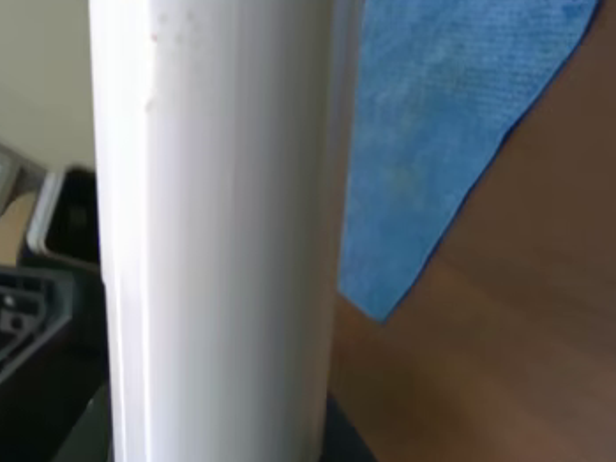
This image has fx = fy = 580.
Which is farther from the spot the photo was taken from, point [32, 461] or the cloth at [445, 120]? cloth at [445, 120]
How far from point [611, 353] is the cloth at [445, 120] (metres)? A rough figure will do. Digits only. 0.24
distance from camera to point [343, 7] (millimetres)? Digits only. 55
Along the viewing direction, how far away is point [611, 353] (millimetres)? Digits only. 357
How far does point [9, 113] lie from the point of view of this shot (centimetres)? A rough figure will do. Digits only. 154
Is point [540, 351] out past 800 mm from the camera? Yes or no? No.
